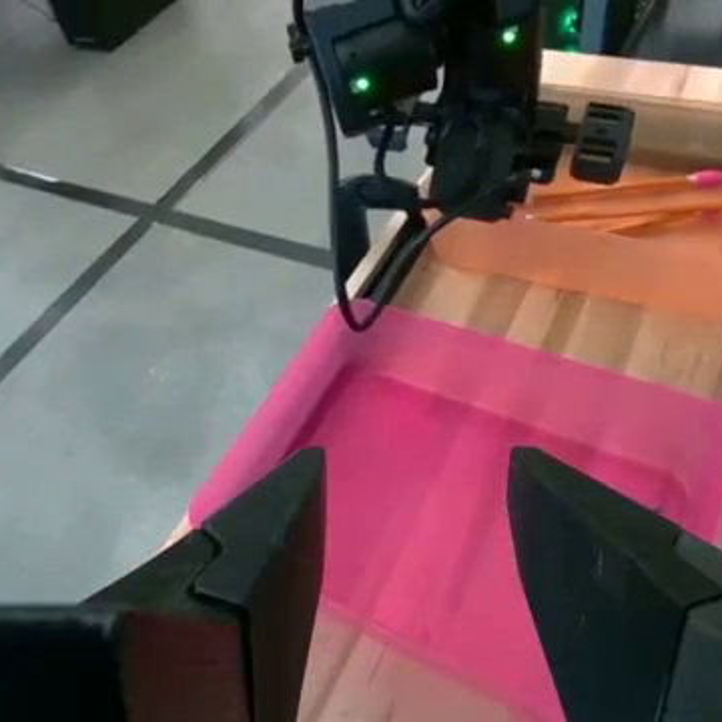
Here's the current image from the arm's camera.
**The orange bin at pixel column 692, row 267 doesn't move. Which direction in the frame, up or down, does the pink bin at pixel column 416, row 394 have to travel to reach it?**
up

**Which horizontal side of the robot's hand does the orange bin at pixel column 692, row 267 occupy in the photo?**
right

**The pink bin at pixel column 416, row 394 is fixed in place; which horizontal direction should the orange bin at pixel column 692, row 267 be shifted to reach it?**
left

